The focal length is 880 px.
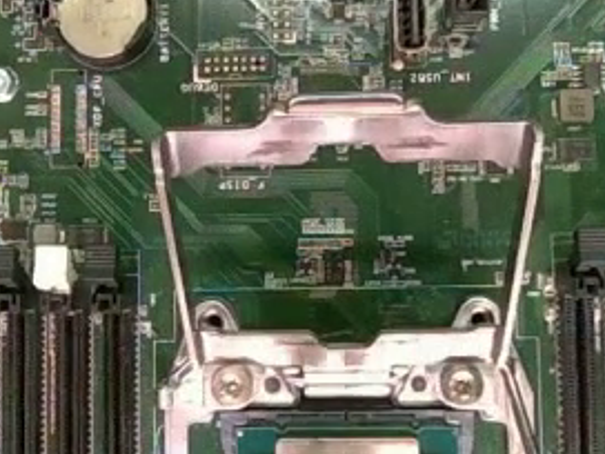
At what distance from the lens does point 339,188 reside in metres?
0.19

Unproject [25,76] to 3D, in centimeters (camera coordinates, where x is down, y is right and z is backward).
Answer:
(-3.3, -6.1, -19.0)

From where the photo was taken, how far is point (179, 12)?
18.9cm

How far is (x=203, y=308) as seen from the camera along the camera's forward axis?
18.7cm

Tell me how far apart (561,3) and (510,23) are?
12mm

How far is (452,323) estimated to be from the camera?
0.607 ft

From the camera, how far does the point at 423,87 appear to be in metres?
0.19

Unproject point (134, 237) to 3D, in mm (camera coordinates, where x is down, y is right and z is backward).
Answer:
(2, -36, -189)

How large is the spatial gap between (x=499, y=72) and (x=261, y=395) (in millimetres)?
84

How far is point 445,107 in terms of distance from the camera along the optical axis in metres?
0.19

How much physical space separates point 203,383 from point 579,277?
0.260 ft

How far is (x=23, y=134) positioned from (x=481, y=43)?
101mm

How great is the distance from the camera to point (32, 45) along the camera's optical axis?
0.19 m

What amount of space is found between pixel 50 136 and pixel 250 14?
2.02 inches

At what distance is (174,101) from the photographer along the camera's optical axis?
0.19 m

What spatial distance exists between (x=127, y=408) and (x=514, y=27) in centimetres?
11.5

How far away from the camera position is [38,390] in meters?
0.18

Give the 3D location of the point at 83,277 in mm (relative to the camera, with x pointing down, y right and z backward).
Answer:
(10, -43, -172)
